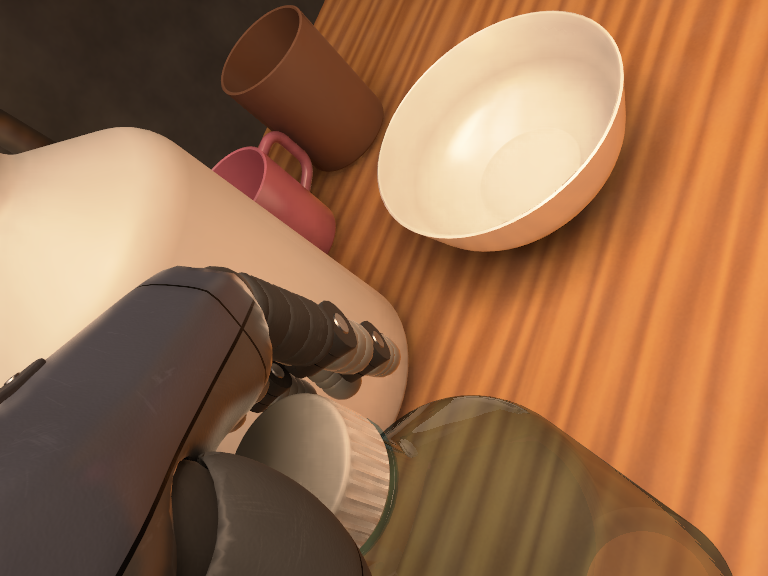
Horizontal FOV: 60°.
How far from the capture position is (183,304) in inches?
4.71

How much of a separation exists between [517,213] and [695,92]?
0.147m

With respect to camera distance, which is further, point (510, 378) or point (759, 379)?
point (510, 378)

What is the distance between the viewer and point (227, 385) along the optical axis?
0.375 feet

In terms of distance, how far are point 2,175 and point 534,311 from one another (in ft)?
1.094

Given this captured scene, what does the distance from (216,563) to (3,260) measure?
294 mm

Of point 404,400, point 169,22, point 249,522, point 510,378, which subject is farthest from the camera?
point 169,22

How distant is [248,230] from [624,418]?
0.250 meters

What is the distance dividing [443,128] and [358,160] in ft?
0.433

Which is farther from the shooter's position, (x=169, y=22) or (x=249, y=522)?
(x=169, y=22)

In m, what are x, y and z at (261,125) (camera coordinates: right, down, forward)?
(-0.323, -0.429, 1.750)

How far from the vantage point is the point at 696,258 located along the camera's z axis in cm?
41.2

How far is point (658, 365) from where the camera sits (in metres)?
0.397

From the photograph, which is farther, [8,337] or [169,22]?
[169,22]

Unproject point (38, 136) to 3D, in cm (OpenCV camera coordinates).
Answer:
(-59.1, -25.9, 113.3)

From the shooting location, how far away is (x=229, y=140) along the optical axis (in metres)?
1.679

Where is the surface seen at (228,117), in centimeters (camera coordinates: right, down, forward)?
(-39.2, -43.0, 167.2)

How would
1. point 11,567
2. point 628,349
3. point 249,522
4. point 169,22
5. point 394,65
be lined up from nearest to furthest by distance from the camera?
point 11,567
point 249,522
point 628,349
point 394,65
point 169,22

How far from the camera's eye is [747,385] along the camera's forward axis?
1.192 feet

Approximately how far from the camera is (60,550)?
0.236 feet

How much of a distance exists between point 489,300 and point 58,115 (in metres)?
1.206

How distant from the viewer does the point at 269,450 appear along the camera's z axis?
157mm

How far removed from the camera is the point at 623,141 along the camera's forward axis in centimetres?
48.3
